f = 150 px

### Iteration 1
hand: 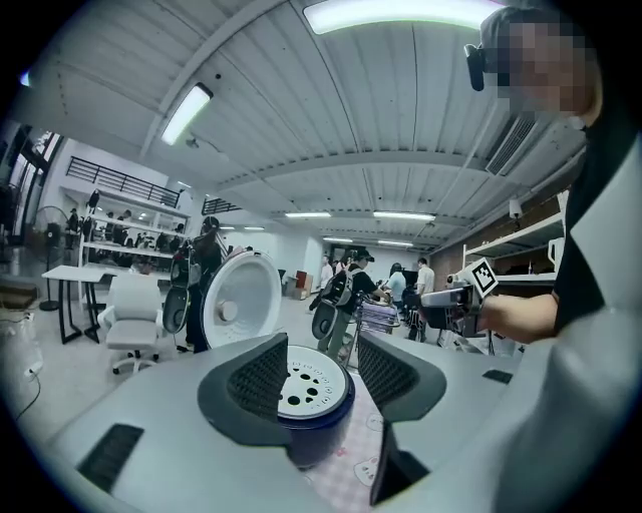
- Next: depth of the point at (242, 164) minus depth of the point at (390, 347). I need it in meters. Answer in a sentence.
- I'd say 2.06 meters.

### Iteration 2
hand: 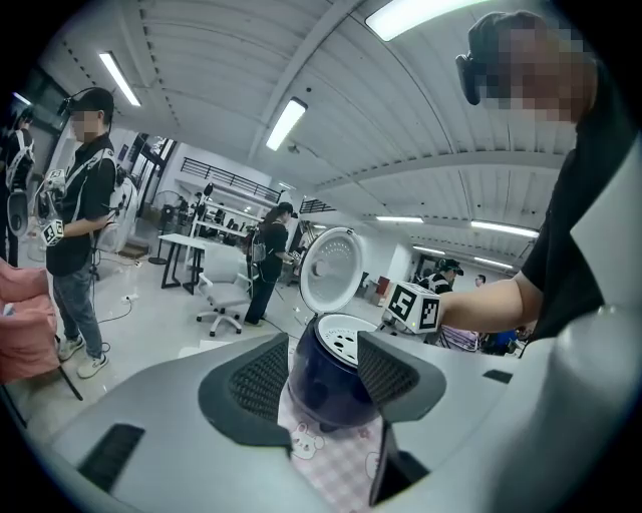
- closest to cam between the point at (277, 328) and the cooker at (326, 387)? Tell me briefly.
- The cooker at (326, 387).
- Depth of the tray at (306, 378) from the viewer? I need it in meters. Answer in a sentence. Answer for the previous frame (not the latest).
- It's about 0.34 meters away.
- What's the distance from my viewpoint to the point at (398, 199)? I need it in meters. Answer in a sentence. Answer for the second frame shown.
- I'd estimate 3.16 meters.
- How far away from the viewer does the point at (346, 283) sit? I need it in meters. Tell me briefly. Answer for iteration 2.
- About 0.52 meters from the camera.
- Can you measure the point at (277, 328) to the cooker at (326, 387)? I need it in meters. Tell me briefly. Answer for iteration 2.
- roughly 1.89 meters
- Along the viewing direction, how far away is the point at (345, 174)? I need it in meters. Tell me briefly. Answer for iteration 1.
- Somewhere near 2.43 meters.
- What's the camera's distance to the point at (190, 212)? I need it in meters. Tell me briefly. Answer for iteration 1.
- Estimated at 2.64 meters.
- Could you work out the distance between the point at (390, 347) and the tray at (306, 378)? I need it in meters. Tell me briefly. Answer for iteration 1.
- ~0.39 meters
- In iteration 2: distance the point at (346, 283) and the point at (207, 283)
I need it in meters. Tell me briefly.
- Approximately 1.38 meters.
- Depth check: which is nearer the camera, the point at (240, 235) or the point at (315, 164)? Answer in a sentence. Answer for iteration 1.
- The point at (315, 164) sits closer.
